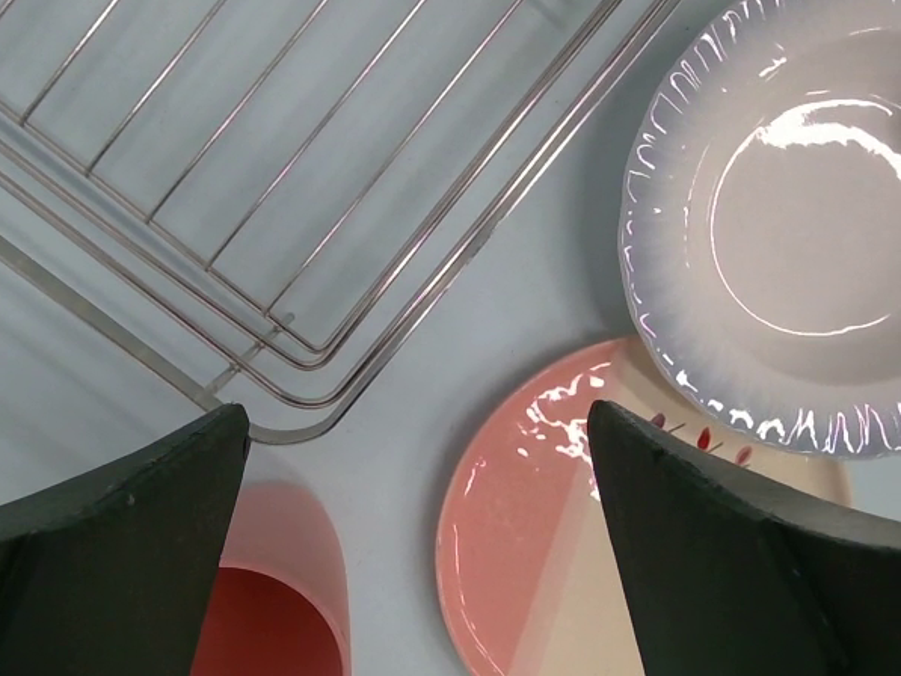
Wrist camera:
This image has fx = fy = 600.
(1) By how much, and which way, is the salmon-pink tumbler at (x=275, y=632) off to the side of the gripper? Round it. Tell me briefly.
Solution: About 0.06 m to the left, I think.
(2) What's the camera depth reading for the salmon-pink tumbler at (x=275, y=632)? Round it. Tell me briefly.
Solution: Approximately 0.24 m.
